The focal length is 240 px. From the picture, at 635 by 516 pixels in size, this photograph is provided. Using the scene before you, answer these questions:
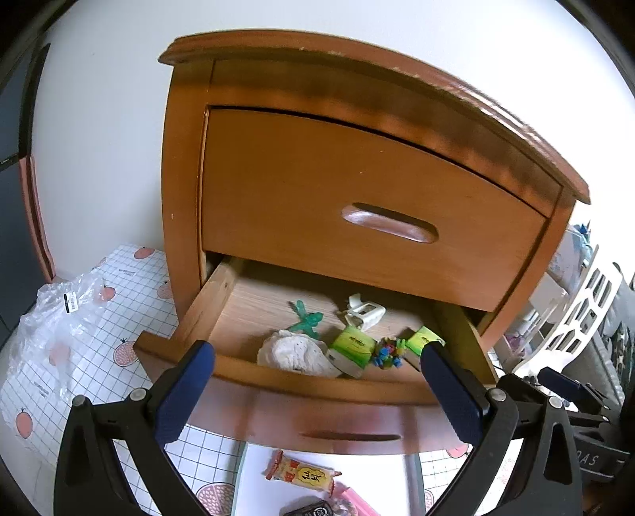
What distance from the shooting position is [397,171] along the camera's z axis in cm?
19.0

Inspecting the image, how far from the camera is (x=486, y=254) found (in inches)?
8.84

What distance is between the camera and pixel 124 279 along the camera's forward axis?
0.523m

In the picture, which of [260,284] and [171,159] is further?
[260,284]

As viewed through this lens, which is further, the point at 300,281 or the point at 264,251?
the point at 300,281

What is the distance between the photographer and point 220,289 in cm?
28.4

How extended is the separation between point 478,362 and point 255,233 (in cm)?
31.9

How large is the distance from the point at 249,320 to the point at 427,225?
0.245 m

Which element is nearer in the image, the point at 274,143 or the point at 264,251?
the point at 274,143

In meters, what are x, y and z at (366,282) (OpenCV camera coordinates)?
(0.053, 0.010, 0.255)

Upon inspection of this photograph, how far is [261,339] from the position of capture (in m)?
0.292

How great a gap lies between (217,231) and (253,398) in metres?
0.165

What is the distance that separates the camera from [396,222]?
220 millimetres

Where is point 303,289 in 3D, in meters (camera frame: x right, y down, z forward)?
(-0.021, 0.026, 0.386)

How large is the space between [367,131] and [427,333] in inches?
11.23

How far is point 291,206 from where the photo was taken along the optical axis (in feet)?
0.708

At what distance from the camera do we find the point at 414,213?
0.689 ft

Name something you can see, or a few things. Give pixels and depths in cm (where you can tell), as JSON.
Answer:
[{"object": "checked mat", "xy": [131, 366], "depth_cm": 35.2}, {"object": "green toy", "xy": [305, 317], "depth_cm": 33.4}, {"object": "white clip", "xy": [364, 311], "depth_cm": 34.8}, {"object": "crumpled plastic bag", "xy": [67, 314]}, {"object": "white cloth", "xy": [293, 351], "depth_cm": 23.5}, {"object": "snack packet", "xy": [302, 472], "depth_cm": 26.9}]
